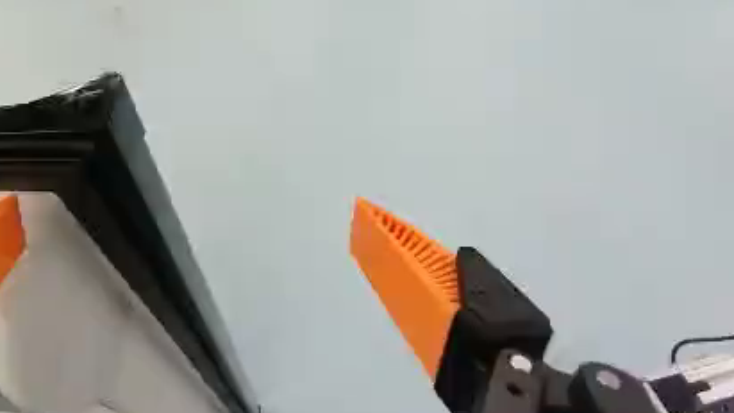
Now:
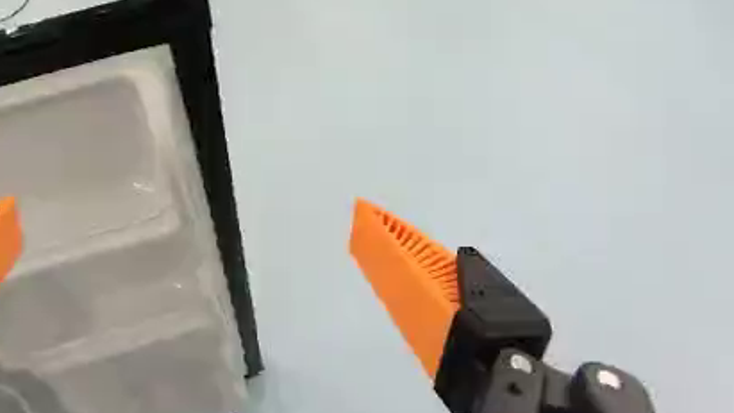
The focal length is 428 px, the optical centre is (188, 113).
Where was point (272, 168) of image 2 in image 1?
[212, 112]
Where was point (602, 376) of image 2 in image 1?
on the gripper
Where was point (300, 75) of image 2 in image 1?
[225, 25]
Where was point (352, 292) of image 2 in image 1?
[298, 202]
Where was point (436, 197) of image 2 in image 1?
[358, 110]
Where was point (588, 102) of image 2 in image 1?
[473, 8]
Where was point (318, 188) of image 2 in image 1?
[256, 122]
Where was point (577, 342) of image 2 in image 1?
[486, 203]
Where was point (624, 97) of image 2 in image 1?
out of view
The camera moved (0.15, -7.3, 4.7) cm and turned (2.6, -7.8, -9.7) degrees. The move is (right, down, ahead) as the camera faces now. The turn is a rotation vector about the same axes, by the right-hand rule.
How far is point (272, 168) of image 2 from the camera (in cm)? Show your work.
Same point in image 1: (212, 112)
Lens distortion: small
Without the rotation = (212, 112) rotated by (-2.6, 7.8, 9.7) degrees = (269, 141)
Shift in y = 141 - 168 = -27 px
Pixels from centre = 141 - 113 = 28 px
Depth = (focal length * move down - pixels from centre * move ahead) / shift = (428 * (-7.3) - 28 * 4.7) / (-27) = (-3124.4 - 131.6) / (-27) = -3256 / (-27) = 120.6 cm
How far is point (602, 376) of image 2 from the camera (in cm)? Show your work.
Same point in image 1: it moves with the camera, so can't triangulate
Depth by eye ≈ 10.1 cm
